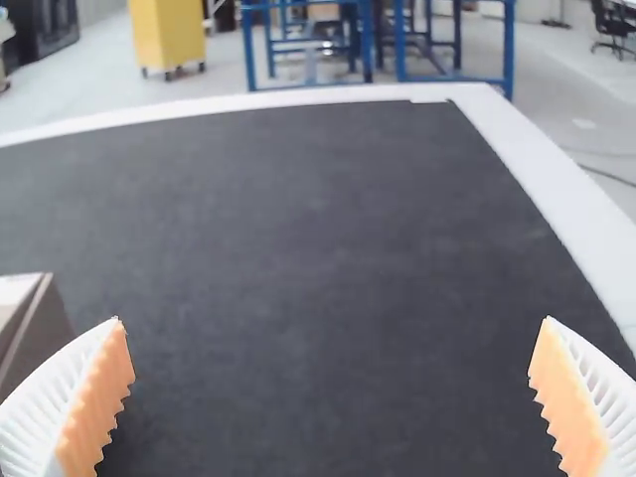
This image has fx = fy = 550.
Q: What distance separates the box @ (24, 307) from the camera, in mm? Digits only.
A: 294
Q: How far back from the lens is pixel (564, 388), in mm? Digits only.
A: 108
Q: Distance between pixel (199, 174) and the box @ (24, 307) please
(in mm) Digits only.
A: 423
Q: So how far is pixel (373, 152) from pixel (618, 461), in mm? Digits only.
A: 660
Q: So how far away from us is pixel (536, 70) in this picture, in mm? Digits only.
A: 4033
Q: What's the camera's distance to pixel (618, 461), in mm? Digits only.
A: 82
